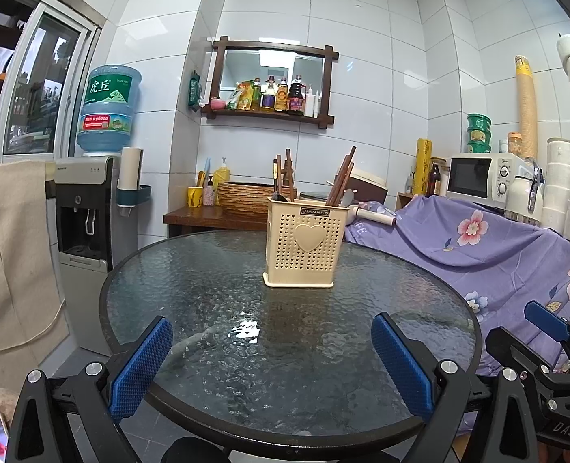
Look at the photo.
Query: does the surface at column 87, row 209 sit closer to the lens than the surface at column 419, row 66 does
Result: yes
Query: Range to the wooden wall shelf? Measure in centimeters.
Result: 131.0 centimeters
